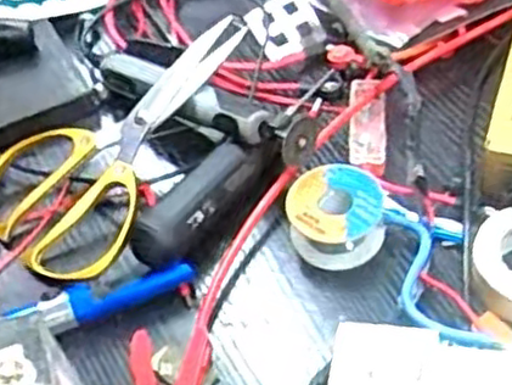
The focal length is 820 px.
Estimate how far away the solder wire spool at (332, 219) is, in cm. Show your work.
Edges: (335, 164), (335, 272)
Physical size ~ 6.1 cm
Size in pixels = 272 - 164 = 108 px
Depth = focal length * physical size / size in pixels = 820 * 6.1 / 108 = 46.3 cm
